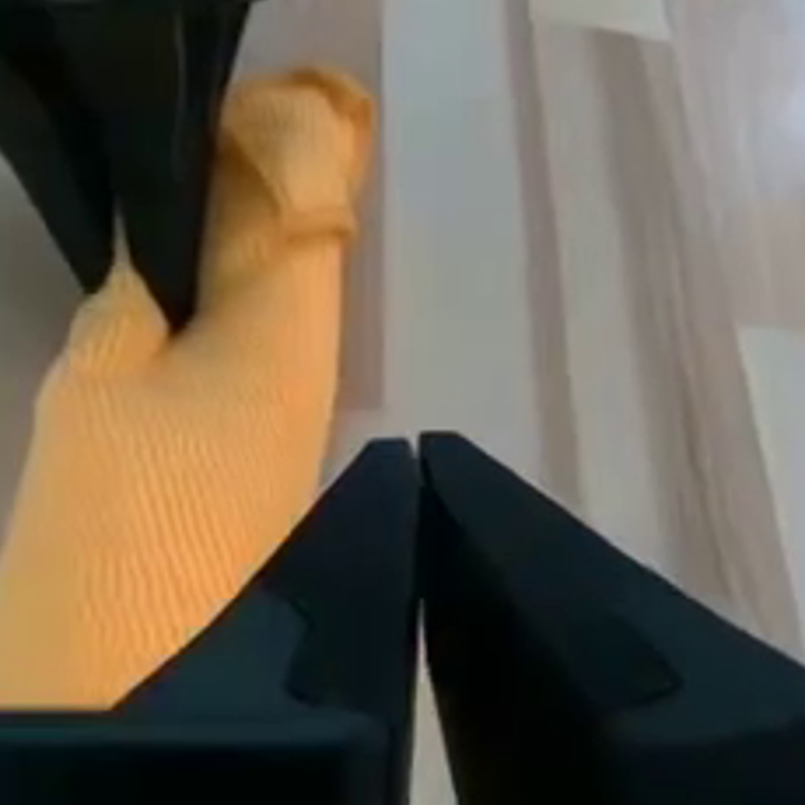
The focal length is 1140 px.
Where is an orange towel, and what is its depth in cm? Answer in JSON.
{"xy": [180, 432], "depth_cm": 23.1}
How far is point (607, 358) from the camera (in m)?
0.27
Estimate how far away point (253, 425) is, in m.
0.23
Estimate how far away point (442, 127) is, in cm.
31.0
